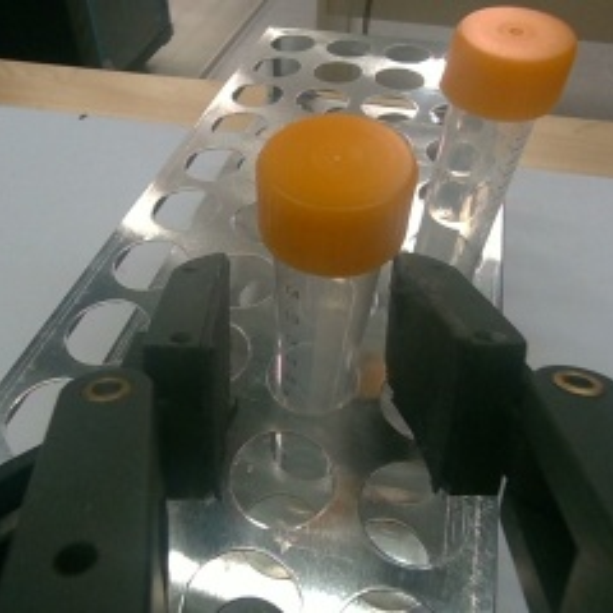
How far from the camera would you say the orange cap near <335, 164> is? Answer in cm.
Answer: The depth is 6.9 centimetres.
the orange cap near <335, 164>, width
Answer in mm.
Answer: My estimate is 19 millimetres.
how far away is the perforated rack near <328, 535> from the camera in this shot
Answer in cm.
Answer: About 9.4 centimetres.
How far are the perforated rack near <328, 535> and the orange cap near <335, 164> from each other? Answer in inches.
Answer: 2.4 inches or so.
